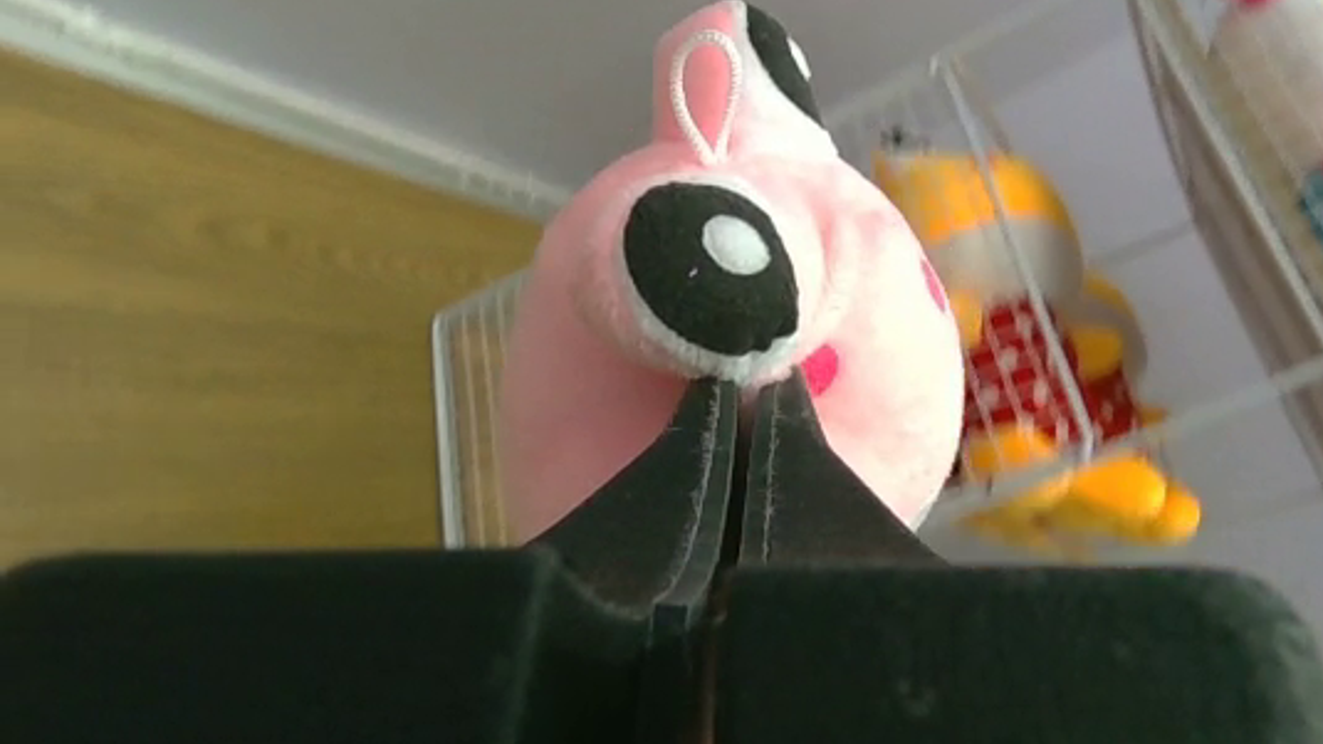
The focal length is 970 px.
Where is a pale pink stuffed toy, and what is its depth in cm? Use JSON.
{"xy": [733, 250], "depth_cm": 13.9}
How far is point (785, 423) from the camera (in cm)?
11.4
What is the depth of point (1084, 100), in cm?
82.2
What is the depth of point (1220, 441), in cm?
73.5
